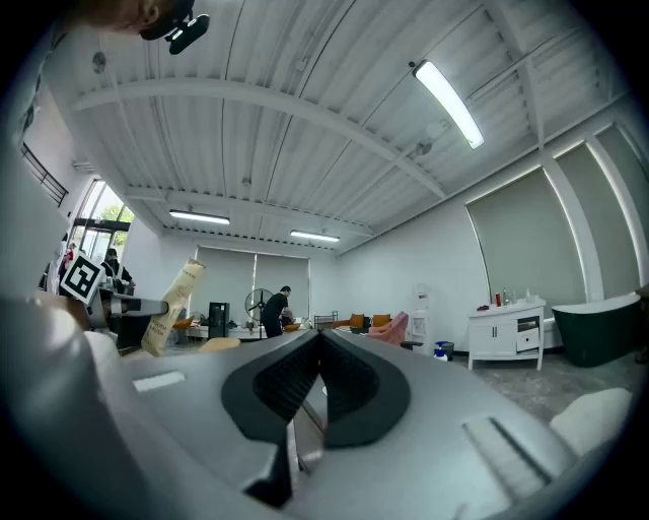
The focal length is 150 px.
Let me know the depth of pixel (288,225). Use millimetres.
3626 mm
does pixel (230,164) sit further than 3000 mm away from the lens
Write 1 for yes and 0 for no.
0
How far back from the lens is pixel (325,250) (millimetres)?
5357 mm
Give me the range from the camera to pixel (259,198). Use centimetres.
256.0 cm
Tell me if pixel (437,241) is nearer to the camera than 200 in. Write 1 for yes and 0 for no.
1
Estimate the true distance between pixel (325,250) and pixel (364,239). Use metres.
1.653 m
